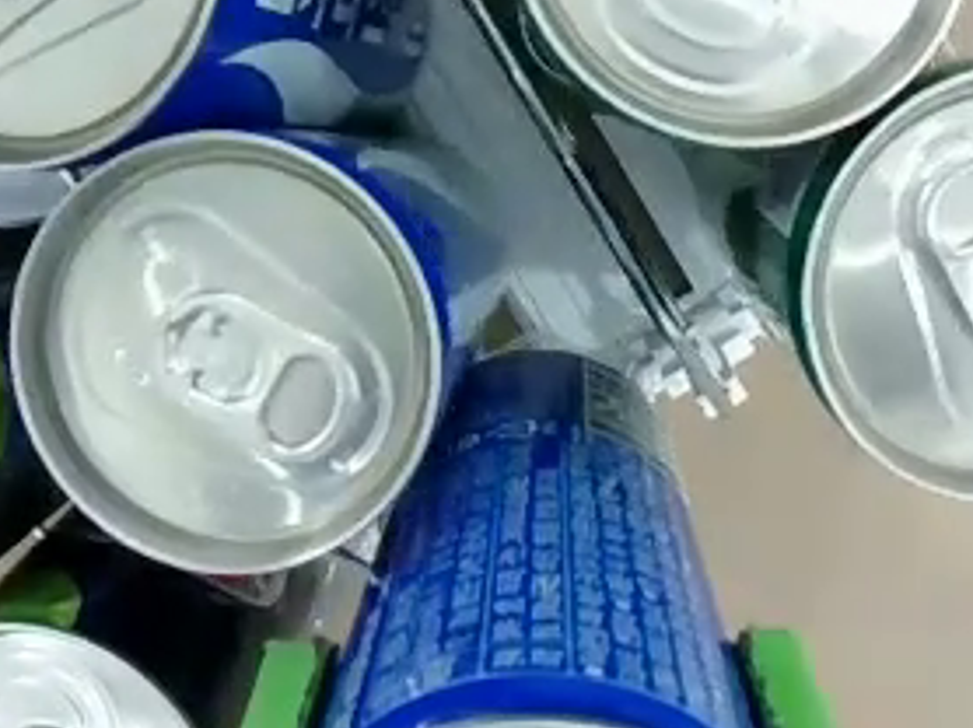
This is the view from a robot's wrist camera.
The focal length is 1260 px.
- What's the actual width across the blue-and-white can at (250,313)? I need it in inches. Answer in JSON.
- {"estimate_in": 2.1}
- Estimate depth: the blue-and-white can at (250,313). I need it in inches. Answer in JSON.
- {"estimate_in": 5.6}
